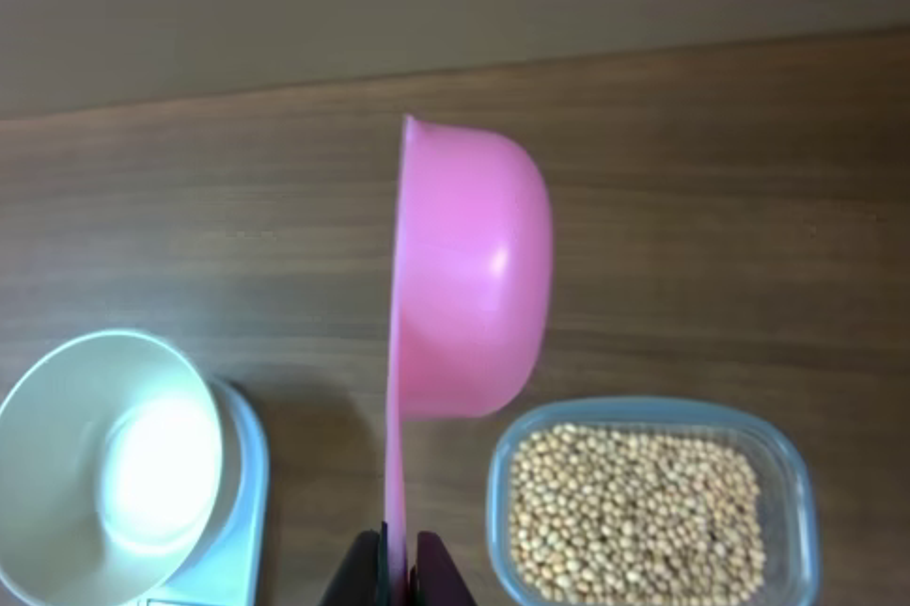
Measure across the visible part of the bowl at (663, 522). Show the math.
Real size ≈ 16.0 cm
Endpoints: (487, 522), (815, 522)
Size in pixels = 815 − 487 = 328 px
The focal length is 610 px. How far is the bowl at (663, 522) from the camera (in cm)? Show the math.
Depth = focal length × real size ÷ size in pixels = 610 × 16.0 ÷ 328 = 29.8 cm
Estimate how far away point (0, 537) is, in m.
0.369
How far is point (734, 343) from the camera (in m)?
0.398
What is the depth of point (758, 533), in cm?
33.4
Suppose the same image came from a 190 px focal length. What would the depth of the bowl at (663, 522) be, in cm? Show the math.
Depth = focal length × real size ÷ size in pixels = 190 × 16.0 ÷ 328 = 9.3 cm
